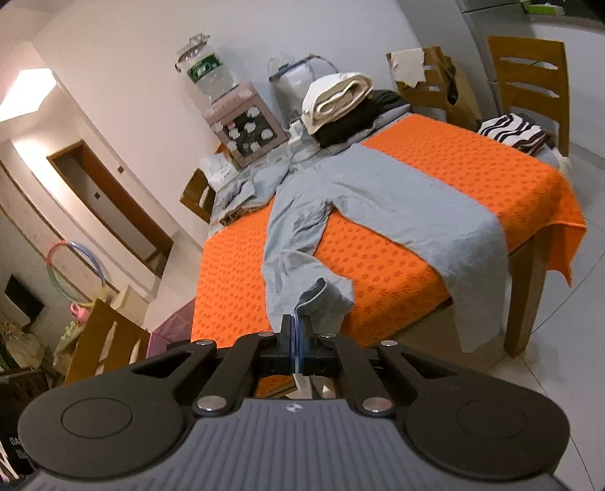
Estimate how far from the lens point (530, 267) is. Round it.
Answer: 18 inches.
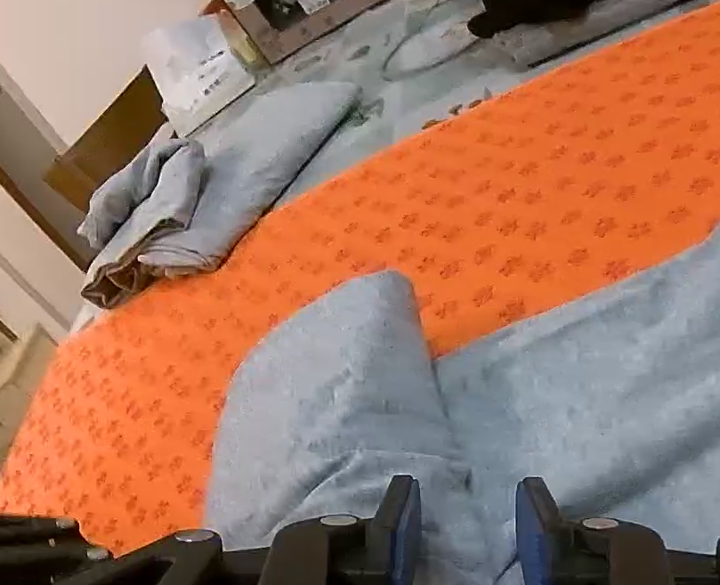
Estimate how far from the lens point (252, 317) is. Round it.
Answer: 16 inches.
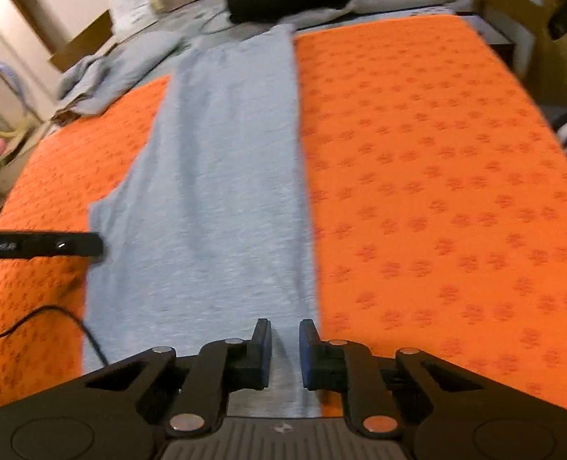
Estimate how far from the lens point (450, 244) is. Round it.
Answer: 7 inches.
